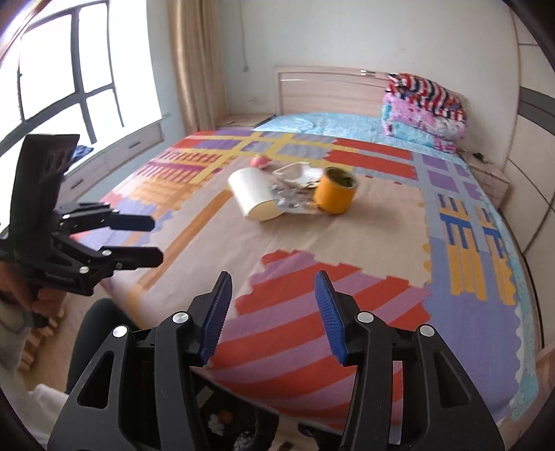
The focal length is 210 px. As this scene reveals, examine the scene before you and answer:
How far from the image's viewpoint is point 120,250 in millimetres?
128

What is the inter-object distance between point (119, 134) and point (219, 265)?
1.708 m

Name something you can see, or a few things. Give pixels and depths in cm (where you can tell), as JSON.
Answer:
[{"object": "dark bin", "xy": [222, 423]}, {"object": "white paper roll", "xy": [255, 199], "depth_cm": 23.7}, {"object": "pink plush toy", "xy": [260, 161], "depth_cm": 33.0}, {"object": "white box tray", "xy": [295, 171], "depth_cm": 30.3}, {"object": "window", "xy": [69, 69]}, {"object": "yellow tape roll", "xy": [334, 193], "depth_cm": 22.3}]

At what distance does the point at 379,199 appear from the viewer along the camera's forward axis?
0.854 feet

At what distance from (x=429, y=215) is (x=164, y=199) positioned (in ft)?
1.285

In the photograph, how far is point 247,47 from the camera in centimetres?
133.9

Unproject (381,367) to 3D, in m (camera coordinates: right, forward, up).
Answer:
(0.032, 0.050, -0.043)

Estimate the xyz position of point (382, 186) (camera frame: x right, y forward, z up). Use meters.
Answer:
(0.152, 0.282, 0.061)

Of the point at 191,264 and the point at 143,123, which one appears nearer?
the point at 191,264

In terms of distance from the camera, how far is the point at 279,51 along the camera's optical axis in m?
1.316

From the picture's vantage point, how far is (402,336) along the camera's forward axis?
67mm

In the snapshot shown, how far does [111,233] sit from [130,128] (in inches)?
61.81

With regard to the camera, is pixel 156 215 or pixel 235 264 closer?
pixel 235 264

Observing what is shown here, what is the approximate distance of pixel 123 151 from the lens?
3.648ft

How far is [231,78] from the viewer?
1593mm

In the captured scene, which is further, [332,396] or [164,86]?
[164,86]

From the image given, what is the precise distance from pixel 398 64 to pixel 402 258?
5.838 feet

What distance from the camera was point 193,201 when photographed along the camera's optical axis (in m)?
0.295
